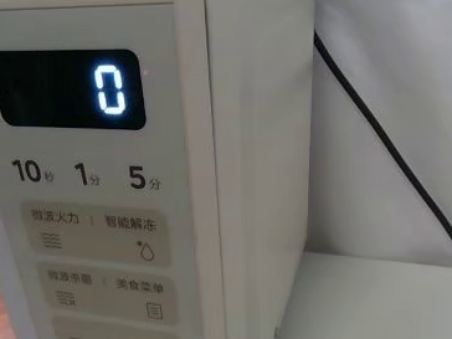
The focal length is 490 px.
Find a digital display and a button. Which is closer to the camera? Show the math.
Digital display: pixel (55, 87), depth: about 15.5 cm
Button: pixel (122, 235), depth: about 17.6 cm
Compare the depths: 15.5 < 17.6
Closer: digital display
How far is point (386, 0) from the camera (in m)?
0.358
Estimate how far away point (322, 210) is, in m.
0.471
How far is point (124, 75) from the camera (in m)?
0.146
